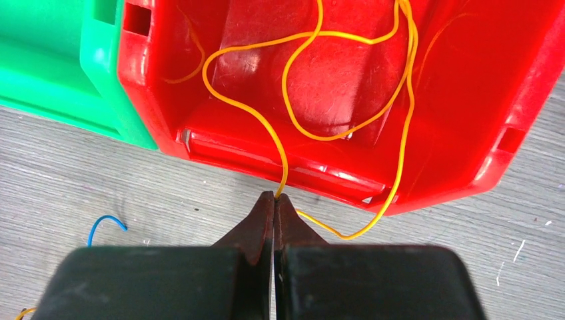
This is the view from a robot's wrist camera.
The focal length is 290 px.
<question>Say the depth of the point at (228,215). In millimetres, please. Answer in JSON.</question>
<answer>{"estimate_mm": 186}</answer>
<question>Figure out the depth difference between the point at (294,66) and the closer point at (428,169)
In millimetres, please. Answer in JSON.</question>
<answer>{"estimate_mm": 39}</answer>
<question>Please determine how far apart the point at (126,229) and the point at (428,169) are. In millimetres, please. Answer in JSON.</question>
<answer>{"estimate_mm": 183}</answer>
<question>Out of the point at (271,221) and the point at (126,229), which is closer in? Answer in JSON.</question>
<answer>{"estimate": "point at (271,221)"}</answer>
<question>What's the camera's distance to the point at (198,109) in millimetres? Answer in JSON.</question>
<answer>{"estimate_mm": 134}</answer>
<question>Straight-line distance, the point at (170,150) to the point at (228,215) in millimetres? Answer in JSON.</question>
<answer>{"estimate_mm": 73}</answer>
